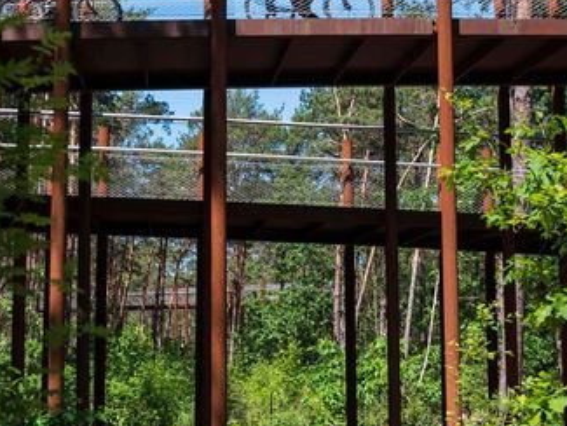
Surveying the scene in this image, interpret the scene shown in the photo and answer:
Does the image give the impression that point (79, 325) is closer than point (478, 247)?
Yes

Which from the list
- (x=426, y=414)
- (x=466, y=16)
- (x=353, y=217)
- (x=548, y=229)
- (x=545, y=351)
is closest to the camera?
(x=548, y=229)

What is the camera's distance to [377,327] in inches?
1589

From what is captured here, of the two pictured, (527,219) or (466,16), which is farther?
(466,16)

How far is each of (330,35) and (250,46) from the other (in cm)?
104

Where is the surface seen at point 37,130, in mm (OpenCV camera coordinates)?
(-1082, -365, 5504)

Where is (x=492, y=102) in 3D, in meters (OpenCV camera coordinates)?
(5.35, -2.83, 31.87)

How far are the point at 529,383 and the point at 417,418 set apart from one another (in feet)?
41.5

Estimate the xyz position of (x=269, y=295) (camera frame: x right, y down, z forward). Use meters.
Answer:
(-0.45, 2.66, 40.16)

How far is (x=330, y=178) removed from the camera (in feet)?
60.9

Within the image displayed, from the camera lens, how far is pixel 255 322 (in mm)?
35605

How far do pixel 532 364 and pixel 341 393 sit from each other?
4.67 metres

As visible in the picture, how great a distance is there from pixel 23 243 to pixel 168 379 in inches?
713

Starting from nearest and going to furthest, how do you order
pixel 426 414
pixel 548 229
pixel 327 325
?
pixel 548 229 → pixel 426 414 → pixel 327 325

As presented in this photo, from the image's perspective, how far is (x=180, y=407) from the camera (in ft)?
82.9

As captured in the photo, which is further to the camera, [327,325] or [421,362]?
[327,325]

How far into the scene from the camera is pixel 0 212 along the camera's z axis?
5.02 m

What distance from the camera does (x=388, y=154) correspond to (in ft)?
54.5

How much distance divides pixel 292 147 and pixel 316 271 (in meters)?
28.7

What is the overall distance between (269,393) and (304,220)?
362 inches

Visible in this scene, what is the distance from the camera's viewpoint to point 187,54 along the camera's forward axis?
15.0 meters

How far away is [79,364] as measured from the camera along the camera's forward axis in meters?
15.9

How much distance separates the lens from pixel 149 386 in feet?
73.7
